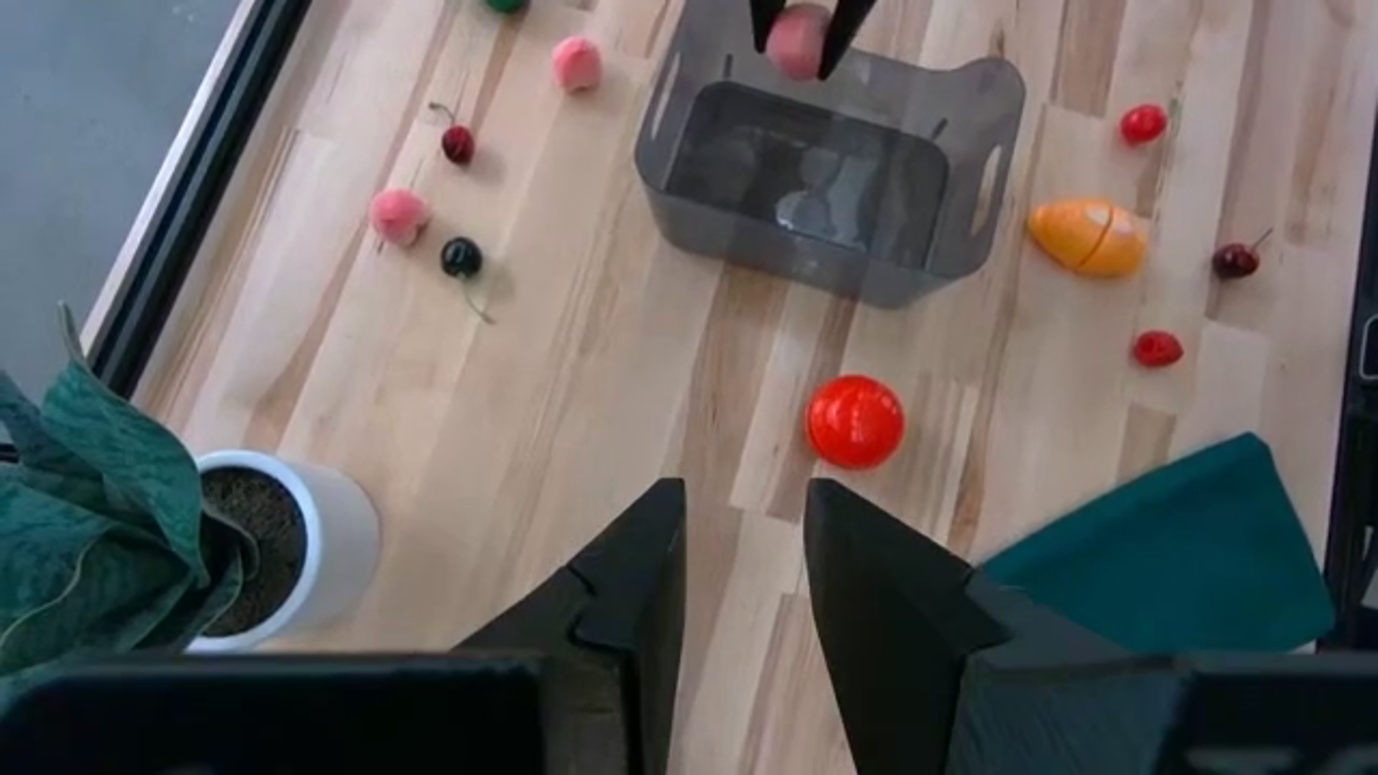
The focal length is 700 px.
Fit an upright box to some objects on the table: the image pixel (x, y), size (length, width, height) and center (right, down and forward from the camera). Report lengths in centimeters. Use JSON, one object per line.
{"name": "dark cherry", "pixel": [461, 259], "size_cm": [2.2, 2.1, 1.7], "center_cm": [-13.8, -7.8, 43.2]}
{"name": "orange toy fruit", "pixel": [1088, 237], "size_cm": [6.5, 3.9, 3.4], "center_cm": [25.2, -9.3, 43.9]}
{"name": "dark cherry", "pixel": [457, 141], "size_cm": [3.8, 1.9, 1.7], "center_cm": [-14.8, -16.0, 44.8]}
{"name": "dark cherry", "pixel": [1232, 261], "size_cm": [3.3, 2.2, 1.8], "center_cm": [35.7, -8.1, 44.8]}
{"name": "red tomato", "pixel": [1142, 123], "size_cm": [2.5, 2.0, 2.0], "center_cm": [30.3, -17.5, 46.5]}

